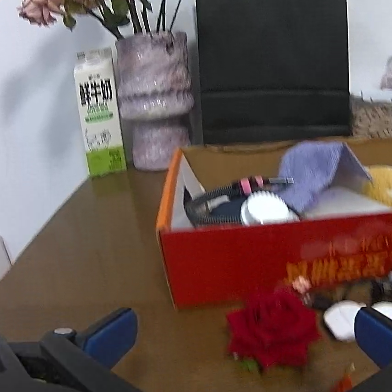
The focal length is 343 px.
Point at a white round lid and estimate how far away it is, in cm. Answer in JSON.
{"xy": [266, 208], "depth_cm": 29.0}
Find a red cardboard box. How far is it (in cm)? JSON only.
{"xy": [250, 260], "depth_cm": 24.4}
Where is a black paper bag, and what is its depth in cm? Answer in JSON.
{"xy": [273, 61], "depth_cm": 52.0}
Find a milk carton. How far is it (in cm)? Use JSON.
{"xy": [98, 112], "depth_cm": 54.5}
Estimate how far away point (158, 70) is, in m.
0.500
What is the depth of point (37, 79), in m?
0.587
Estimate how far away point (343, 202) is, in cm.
32.7
